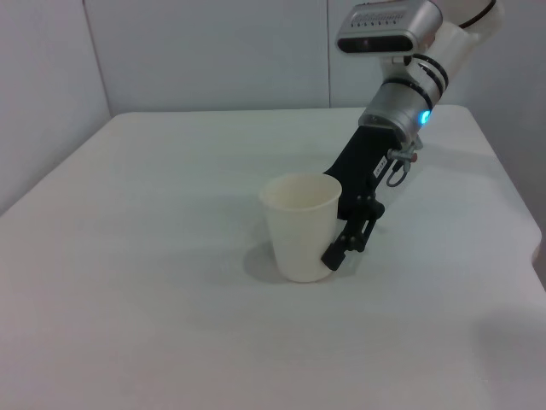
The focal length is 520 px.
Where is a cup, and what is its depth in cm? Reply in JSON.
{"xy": [299, 225], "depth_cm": 42.9}
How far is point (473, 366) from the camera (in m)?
0.37
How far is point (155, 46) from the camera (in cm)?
85.4
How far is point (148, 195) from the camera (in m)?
0.64
